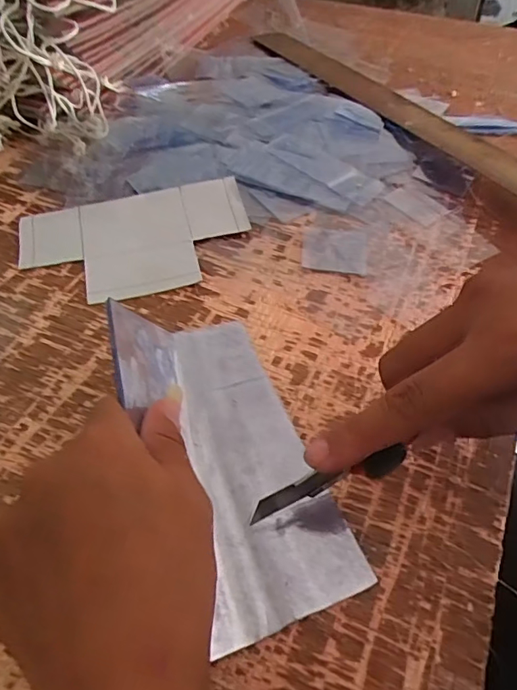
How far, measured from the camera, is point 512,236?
395mm

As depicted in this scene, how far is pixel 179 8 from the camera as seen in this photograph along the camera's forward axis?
587 mm

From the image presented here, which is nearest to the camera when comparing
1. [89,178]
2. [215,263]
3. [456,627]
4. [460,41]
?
[456,627]

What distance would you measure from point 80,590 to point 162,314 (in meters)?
0.20

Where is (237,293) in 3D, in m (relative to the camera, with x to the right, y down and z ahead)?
(-0.015, -0.035, 0.349)

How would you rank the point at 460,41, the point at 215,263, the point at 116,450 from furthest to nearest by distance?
1. the point at 460,41
2. the point at 215,263
3. the point at 116,450

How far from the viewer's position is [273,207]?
1.325 feet

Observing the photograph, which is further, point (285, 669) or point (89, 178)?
point (89, 178)

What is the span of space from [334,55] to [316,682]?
0.62m

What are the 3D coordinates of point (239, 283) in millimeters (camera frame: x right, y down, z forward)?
(-13, -43, 355)

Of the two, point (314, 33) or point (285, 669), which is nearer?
point (285, 669)

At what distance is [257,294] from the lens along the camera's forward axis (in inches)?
13.73

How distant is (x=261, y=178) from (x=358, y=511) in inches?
10.95

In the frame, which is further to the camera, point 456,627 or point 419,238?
point 419,238

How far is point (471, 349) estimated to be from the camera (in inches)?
7.93

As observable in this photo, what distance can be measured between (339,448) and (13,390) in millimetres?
195

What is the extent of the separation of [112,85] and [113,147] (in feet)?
0.32

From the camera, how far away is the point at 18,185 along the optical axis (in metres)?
0.43

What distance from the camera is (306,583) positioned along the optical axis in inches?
9.06

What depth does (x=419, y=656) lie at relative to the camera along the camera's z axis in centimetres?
21.9

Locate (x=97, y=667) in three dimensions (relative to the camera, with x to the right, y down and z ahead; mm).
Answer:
(-50, 99, 156)

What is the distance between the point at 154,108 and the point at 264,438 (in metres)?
0.36

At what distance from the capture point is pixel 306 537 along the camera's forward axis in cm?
24.1
